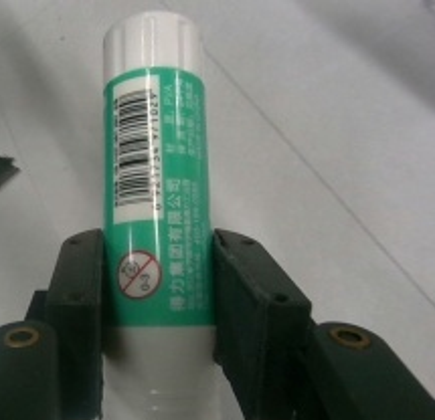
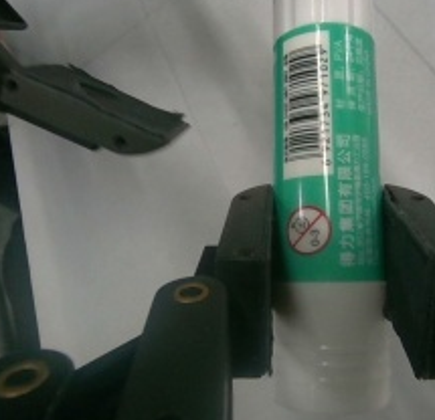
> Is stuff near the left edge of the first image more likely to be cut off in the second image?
No.
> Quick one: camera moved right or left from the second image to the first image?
Right.
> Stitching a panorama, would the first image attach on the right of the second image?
Yes.
